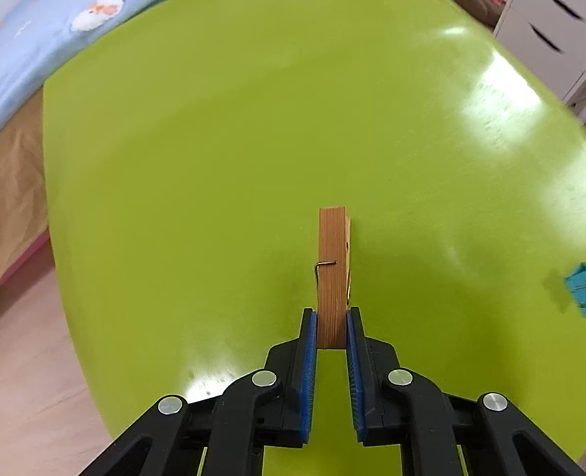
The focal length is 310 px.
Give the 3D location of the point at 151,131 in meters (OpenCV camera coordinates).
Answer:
(-0.104, -0.076, 0.194)

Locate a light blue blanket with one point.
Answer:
[55, 33]

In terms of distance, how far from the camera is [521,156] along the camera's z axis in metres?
0.162

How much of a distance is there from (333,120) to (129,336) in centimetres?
17.7

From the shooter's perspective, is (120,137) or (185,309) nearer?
(185,309)

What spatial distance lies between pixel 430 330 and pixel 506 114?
17.3 centimetres

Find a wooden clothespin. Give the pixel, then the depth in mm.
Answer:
(333, 266), 123 mm

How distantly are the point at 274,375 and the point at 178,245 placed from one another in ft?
0.350

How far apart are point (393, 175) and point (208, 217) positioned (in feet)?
0.351

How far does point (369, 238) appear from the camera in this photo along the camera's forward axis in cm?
15.3

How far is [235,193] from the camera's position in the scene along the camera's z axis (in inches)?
6.67

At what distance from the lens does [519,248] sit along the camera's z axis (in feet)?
0.466

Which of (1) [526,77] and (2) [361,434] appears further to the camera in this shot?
(1) [526,77]

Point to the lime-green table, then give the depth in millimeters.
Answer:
(228,132), 185 millimeters

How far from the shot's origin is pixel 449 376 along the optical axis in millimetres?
126

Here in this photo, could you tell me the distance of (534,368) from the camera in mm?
118

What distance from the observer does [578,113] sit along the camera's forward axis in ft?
1.968

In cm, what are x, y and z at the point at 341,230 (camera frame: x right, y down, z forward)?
(2.0, -0.3, 12.8)

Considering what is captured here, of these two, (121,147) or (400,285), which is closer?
(400,285)

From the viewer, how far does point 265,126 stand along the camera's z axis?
183 mm
